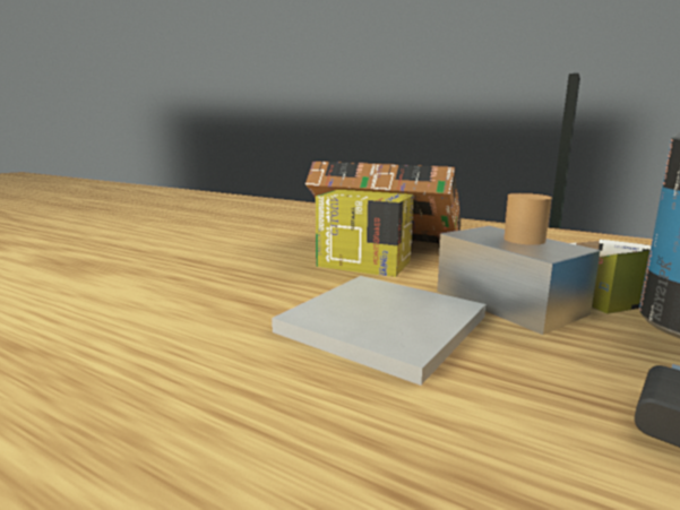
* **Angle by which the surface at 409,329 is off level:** 0 deg
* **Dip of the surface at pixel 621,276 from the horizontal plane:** 90 deg
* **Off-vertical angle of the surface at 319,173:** 38 deg
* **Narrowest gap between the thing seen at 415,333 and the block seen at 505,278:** 1 centimeter
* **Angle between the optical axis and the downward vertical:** 74 deg
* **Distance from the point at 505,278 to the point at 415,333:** 8 centimeters
